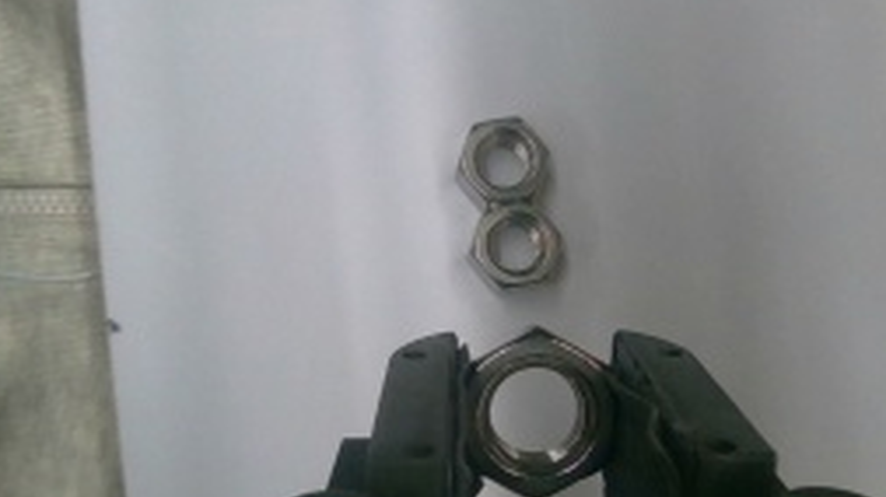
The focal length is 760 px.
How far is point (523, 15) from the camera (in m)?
0.20
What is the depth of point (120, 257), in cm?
19.1
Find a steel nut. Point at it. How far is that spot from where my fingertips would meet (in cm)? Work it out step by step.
Where the fingertips would meet: pixel (528, 390), depth: about 11.2 cm
Steel nut: pixel (502, 134), depth: about 19.1 cm
Ahead = object depth - fingertip depth = 19.1 - 11.2 = 7.9 cm
Right of the fingertips: about 0.0 cm
Down from the fingertips: about -6.0 cm
Total distance = sqrt(ahead^2 + right^2 + down^2) = sqrt(7.9^2 + 0.0^2 + (-6.0)^2) = 9.9 cm
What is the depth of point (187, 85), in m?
0.19
